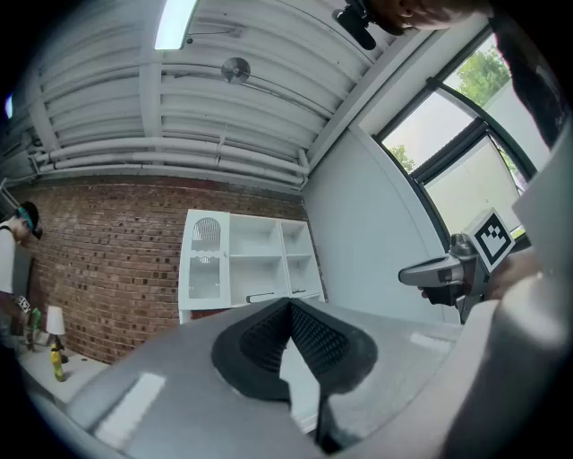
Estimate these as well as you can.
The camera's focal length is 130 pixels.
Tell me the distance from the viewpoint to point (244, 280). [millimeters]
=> 1016 millimeters
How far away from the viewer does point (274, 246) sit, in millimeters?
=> 1153 millimeters
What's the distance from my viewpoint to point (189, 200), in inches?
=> 45.3 inches
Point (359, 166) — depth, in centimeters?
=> 110.1 centimeters
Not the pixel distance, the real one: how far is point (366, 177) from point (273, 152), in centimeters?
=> 115.1 centimeters
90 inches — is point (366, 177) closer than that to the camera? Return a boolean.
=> true
